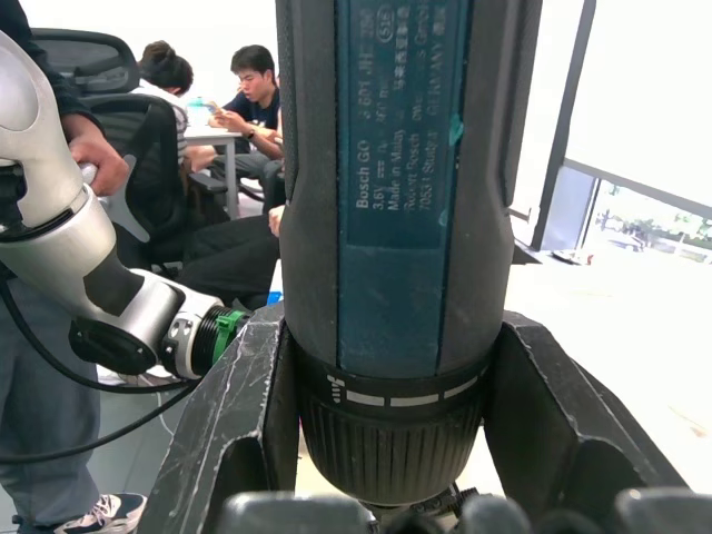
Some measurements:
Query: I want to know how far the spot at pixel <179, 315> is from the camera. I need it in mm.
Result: 317 mm
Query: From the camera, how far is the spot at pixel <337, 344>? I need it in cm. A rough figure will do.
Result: 7 cm
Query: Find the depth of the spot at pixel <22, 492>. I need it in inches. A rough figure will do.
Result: 33 in
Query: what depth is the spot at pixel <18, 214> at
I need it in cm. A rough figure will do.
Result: 24 cm
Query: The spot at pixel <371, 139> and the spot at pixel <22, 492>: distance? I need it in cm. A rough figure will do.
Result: 112 cm
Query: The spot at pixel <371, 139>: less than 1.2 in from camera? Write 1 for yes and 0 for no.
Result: 0
